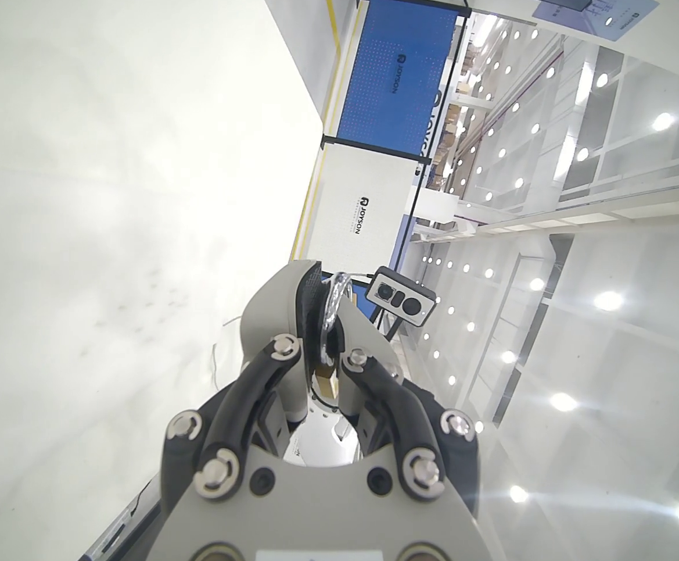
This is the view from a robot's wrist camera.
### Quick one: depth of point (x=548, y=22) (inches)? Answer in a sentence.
From the lens, point (x=548, y=22) is about 98.1 in away.

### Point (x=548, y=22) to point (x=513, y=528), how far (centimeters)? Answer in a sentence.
Point (x=548, y=22) and point (x=513, y=528) are 694.8 cm apart.

